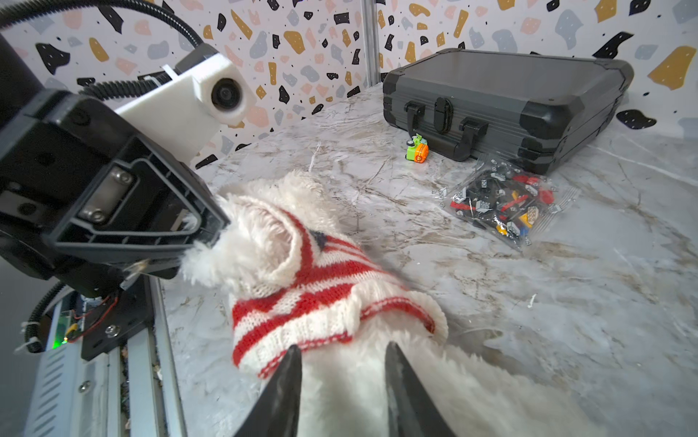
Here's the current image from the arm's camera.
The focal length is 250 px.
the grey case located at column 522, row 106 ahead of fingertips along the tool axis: 28.1 centimeters.
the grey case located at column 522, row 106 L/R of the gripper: Right.
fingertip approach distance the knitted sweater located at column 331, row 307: 2.7 centimeters.
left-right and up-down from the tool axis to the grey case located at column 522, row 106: 23.7 centimeters right, 6.2 centimeters up.
